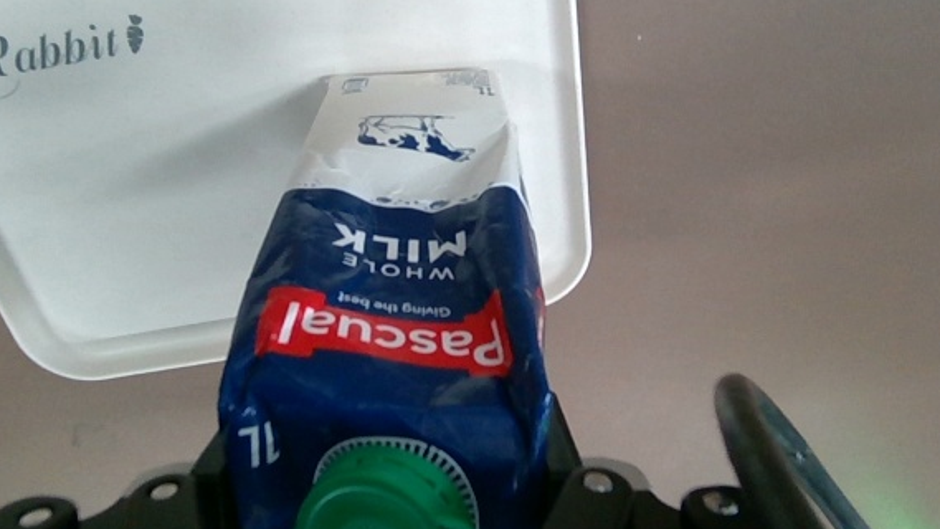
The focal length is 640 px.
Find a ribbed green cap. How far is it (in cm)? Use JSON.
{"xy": [382, 516], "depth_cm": 10.8}
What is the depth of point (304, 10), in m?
0.282
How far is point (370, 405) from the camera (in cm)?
11.6
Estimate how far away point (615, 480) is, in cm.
11.3
